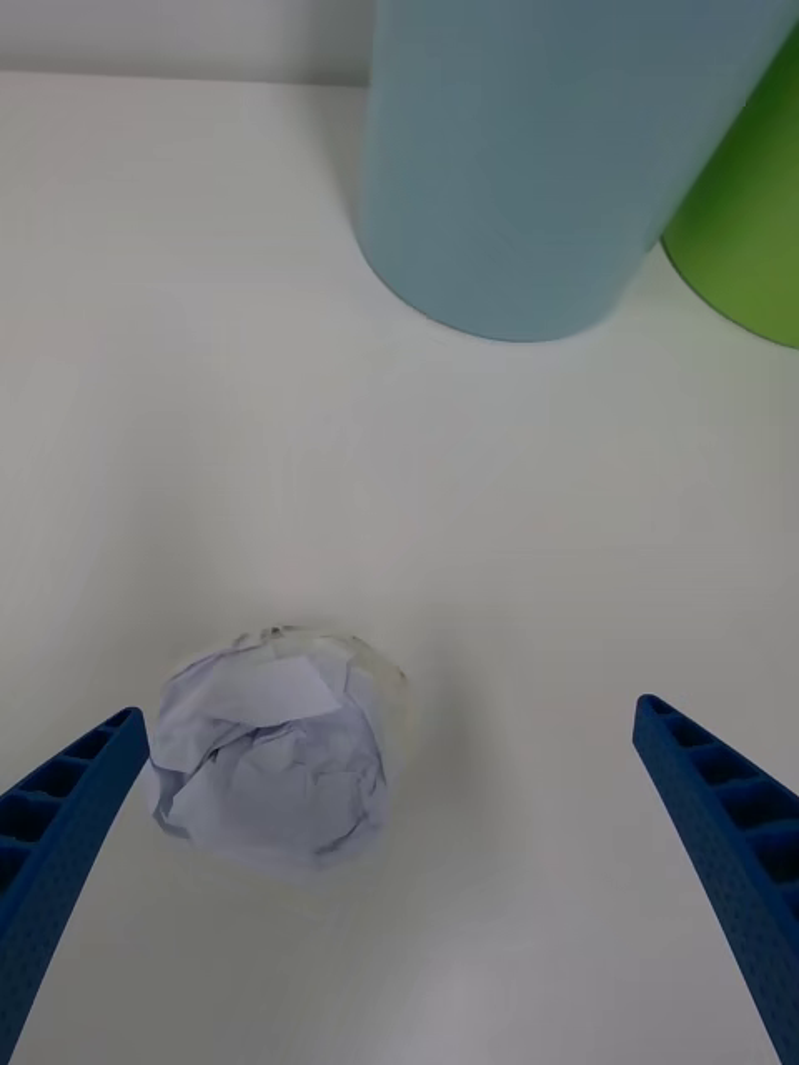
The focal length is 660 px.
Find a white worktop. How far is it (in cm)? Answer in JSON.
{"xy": [500, 533], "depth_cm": 27.0}
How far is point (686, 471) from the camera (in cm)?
29.9
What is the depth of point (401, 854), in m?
0.20
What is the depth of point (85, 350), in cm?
28.6
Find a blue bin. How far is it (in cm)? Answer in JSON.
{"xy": [533, 148], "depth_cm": 23.0}
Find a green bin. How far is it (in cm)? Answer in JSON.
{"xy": [751, 217], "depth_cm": 31.4}
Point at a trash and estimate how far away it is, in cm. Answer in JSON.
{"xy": [275, 766], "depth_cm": 15.5}
